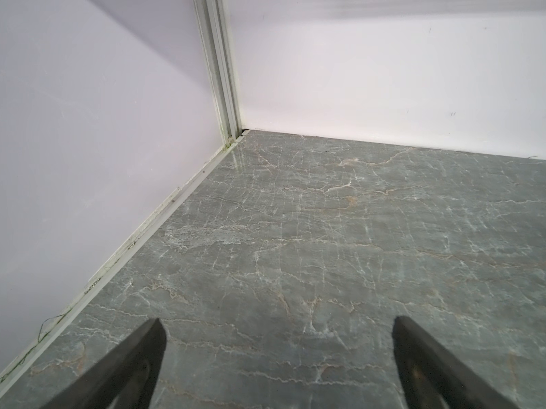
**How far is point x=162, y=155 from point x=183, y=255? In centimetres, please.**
They're about 16.4 cm apart.

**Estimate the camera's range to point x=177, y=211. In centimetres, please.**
Close to 31.3 cm.

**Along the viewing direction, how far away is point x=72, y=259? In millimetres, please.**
About 247 mm from the camera.

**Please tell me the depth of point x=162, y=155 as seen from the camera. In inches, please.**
Maybe 13.6 in.

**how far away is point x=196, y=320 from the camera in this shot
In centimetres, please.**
Its depth is about 20.5 cm.

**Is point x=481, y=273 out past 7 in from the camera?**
Yes.

